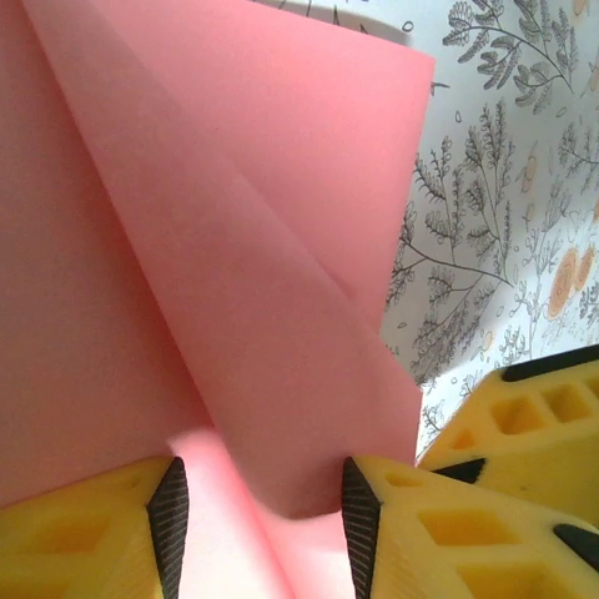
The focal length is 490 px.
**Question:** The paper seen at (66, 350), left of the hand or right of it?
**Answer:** left

